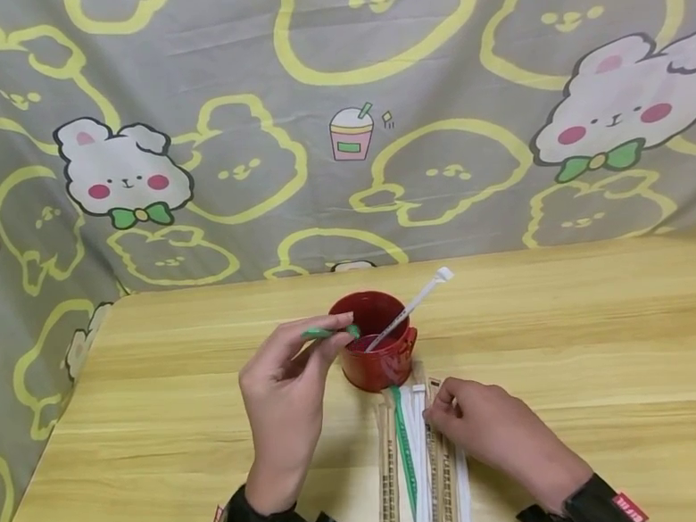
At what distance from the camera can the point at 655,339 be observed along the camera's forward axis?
554 millimetres

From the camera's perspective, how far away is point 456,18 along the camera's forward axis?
416 millimetres

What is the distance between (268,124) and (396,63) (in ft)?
0.549

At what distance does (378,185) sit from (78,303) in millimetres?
498

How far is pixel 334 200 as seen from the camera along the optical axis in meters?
0.591

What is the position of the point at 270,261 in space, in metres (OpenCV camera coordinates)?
(-0.127, 0.002, 0.672)

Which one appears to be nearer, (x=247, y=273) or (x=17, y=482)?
(x=17, y=482)

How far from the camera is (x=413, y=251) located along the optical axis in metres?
0.677

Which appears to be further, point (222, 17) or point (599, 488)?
point (222, 17)

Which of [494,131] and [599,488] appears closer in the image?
[599,488]

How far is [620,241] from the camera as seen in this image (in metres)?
0.665

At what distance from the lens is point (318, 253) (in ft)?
2.189

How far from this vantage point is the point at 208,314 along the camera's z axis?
65.8 cm

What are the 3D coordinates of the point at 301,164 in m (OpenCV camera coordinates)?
(-0.063, -0.144, 0.555)

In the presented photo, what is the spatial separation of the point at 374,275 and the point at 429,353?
0.547 ft

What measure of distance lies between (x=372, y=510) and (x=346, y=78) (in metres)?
0.512

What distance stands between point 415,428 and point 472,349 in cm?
13.9

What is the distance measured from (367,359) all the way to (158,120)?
402 mm

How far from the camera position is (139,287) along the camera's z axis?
0.724m

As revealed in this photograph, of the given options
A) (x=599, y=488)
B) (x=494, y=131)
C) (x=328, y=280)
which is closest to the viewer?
(x=599, y=488)

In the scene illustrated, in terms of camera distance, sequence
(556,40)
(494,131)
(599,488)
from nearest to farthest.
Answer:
1. (599,488)
2. (556,40)
3. (494,131)

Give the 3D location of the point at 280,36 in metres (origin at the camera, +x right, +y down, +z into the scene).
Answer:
(-0.073, -0.267, 0.434)

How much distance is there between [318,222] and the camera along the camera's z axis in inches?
24.60
